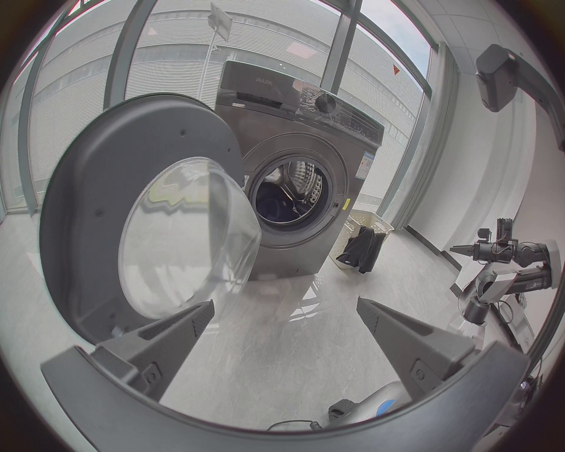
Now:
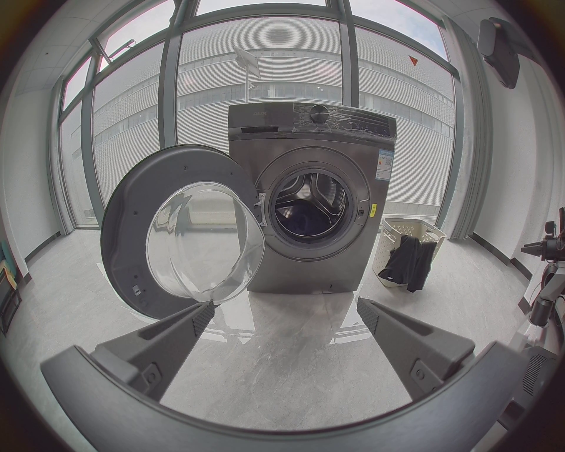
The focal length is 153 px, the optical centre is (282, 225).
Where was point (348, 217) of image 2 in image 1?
[324, 208]
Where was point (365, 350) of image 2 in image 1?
[334, 326]
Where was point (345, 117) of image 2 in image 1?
[347, 114]
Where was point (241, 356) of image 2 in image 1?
[224, 354]
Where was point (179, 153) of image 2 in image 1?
[180, 107]
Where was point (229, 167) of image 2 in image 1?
[228, 140]
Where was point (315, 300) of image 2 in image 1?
[282, 284]
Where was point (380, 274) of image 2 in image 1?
[338, 258]
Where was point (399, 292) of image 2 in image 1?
[351, 273]
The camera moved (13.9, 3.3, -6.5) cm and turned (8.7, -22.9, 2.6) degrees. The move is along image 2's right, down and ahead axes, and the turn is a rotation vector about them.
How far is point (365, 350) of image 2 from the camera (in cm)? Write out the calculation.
Same point in image 1: (334, 326)
Lens distortion: too large to triangulate
Depth by eye ≈ 46.3 cm
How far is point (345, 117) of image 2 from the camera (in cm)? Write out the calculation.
Same point in image 1: (347, 114)
Lens distortion: too large to triangulate
Depth by eye ≈ 40.4 cm
